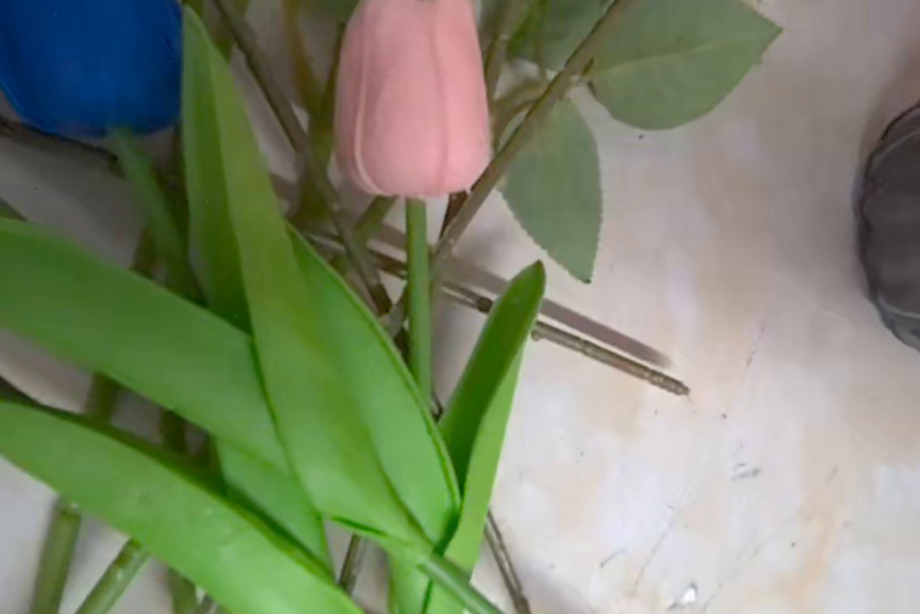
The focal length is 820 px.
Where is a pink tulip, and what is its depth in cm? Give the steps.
Position in the image: (415, 116)
Opposite edges: (337, 98), (483, 82)
Apparent size = √((483 − 337)² + (98 − 82)²) = 147 px
Physical size ≈ 3.1 cm
Distance = focal length × physical size ÷ apparent size = 820 × 3.1 ÷ 147 = 17.3 cm
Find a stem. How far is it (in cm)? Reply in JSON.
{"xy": [440, 571], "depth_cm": 18.0}
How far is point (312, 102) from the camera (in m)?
0.20
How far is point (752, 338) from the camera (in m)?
0.28
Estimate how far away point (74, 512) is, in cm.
17.0
